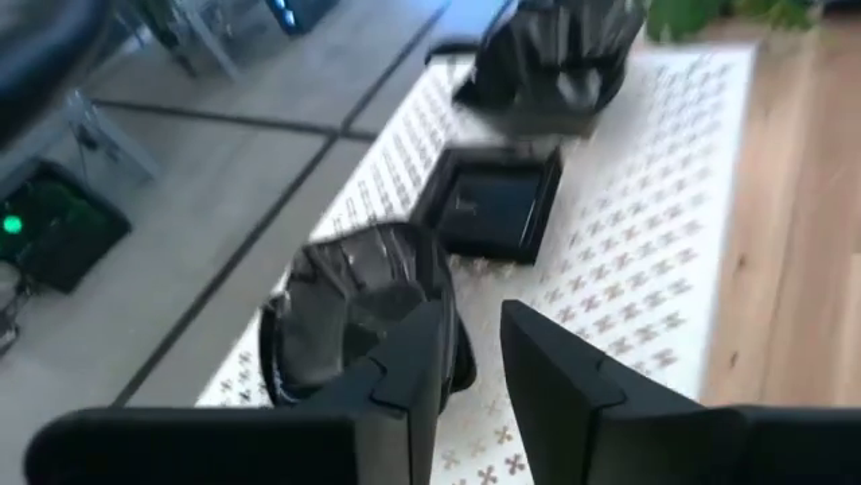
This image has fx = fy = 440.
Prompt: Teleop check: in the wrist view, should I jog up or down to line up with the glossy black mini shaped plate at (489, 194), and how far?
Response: 0.5 centimetres up.

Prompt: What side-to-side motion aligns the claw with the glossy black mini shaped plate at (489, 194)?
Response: 1.7 centimetres right.

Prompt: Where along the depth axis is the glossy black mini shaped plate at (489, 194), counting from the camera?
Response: 22.0 centimetres.

